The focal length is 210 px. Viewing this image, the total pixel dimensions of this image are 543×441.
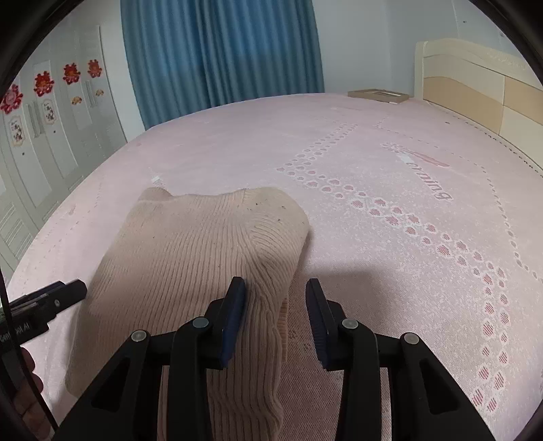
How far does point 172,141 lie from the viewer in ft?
2.256

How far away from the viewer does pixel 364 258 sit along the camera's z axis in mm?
198

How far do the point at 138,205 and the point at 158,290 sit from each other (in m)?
0.162

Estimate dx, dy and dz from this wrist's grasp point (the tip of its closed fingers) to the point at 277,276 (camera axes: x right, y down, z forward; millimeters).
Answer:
(0, -8, 3)

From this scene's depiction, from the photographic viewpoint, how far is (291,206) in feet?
0.610

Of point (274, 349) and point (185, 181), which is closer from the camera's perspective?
point (274, 349)

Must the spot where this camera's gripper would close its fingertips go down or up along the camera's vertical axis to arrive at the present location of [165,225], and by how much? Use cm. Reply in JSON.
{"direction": "up", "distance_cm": 4.2}

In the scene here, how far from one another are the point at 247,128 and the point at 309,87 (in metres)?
1.539

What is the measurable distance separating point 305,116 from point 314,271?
637 millimetres

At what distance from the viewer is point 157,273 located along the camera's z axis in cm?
14.2

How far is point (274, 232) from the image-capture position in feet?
0.517

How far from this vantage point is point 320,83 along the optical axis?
63.12 inches

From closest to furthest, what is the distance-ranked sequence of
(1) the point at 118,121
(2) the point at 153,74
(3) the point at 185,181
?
(3) the point at 185,181, (2) the point at 153,74, (1) the point at 118,121

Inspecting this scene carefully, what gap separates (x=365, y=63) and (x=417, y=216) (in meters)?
2.160

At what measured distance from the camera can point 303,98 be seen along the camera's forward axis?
1027 millimetres

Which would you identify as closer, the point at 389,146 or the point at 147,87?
the point at 389,146

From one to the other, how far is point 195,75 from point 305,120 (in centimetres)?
167.0

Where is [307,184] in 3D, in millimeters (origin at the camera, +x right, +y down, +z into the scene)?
(48, -72, 312)

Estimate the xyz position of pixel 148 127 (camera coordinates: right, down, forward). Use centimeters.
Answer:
(-140.3, -114.1, 177.9)

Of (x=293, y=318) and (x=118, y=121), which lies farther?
(x=118, y=121)

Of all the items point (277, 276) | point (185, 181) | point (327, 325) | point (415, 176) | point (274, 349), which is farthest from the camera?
point (185, 181)

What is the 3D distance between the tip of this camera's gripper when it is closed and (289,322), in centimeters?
5.0

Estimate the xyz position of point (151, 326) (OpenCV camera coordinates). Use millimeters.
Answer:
(-82, 63, 110)

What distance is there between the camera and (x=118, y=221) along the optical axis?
0.316 meters

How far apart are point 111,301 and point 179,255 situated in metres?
0.077

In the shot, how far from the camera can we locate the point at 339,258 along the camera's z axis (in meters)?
0.203

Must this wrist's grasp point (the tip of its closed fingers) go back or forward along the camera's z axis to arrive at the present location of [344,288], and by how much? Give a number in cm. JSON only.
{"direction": "forward", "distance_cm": 4.8}
